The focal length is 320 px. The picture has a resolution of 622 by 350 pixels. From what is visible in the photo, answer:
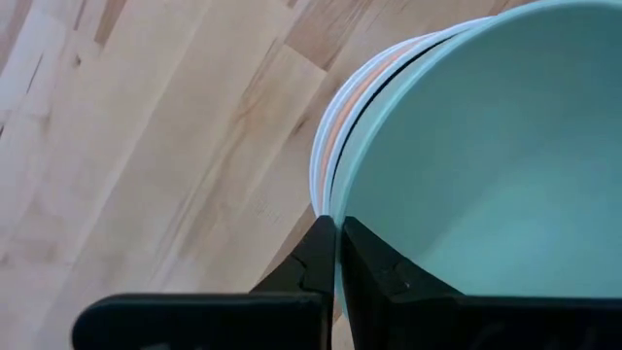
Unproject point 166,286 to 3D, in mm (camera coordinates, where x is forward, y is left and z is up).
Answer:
(256, 120, -89)

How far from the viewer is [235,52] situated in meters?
0.21

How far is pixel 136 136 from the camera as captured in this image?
0.22 metres

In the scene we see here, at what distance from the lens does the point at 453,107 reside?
0.377 ft

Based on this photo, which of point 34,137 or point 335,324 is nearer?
point 34,137

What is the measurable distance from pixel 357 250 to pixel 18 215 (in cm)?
26.0

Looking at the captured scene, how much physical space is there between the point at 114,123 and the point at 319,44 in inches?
5.93

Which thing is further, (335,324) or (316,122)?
(335,324)

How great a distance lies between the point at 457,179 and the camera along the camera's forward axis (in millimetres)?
131

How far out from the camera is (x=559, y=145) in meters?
0.13

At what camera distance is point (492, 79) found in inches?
4.44

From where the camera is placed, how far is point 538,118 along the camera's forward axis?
0.12 metres

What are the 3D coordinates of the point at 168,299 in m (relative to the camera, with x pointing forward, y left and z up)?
(0.036, 0.016, -0.014)

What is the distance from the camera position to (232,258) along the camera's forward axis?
258mm

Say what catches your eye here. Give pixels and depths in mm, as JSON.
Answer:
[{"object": "mint green bowl", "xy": [486, 155], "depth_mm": 129}]

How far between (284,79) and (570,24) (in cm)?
16.0

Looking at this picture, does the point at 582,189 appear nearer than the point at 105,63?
Yes

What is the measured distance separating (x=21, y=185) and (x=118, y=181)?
0.06 metres
